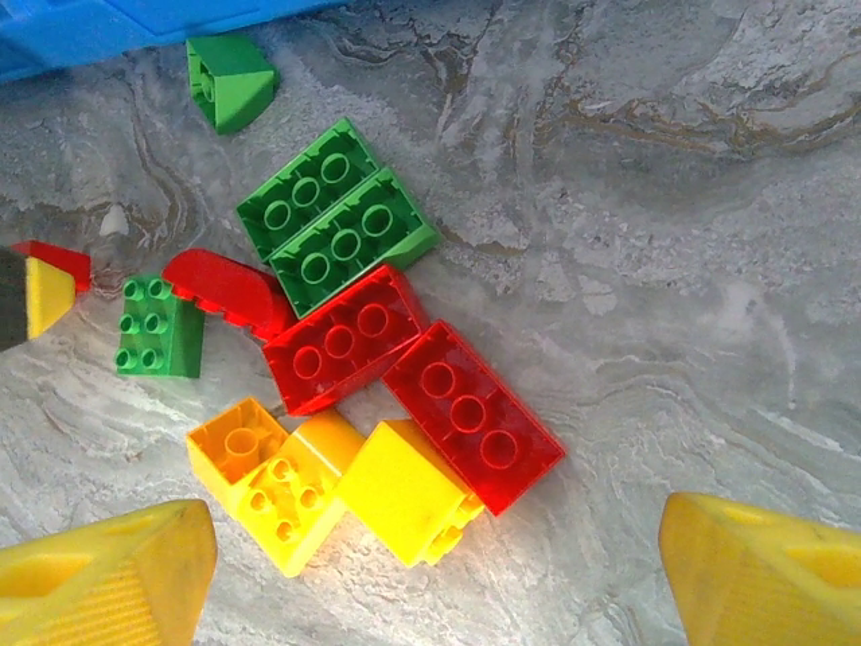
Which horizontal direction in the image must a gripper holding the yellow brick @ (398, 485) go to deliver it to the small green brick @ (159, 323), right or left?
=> left
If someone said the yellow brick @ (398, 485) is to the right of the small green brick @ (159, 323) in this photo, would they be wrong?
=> no
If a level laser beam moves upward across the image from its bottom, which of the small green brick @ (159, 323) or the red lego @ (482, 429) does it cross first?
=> the red lego
